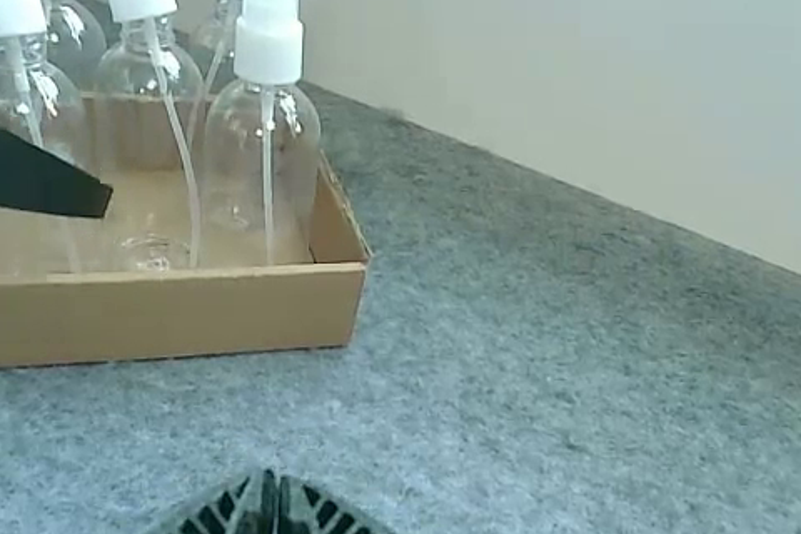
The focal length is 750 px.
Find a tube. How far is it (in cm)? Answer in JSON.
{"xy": [149, 25], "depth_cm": 26.3}
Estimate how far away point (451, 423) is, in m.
0.290
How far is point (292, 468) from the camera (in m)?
0.263
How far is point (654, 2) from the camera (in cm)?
38.7
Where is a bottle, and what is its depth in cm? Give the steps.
Position in the image: (264, 125)
Endpoints: (212, 104), (312, 104)
Span in pixels = 312 − 212 = 100 px
Real span ≈ 3.5 cm
Distance from the camera = focal length × real span ÷ span in pixels = 750 × 3.5 ÷ 100 = 26.2 cm
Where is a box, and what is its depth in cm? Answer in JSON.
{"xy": [49, 319], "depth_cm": 26.7}
